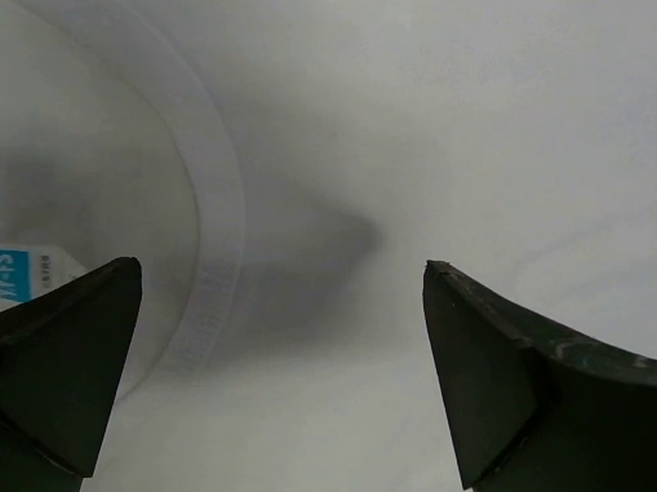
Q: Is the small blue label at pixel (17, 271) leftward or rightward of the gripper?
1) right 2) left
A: 2) left
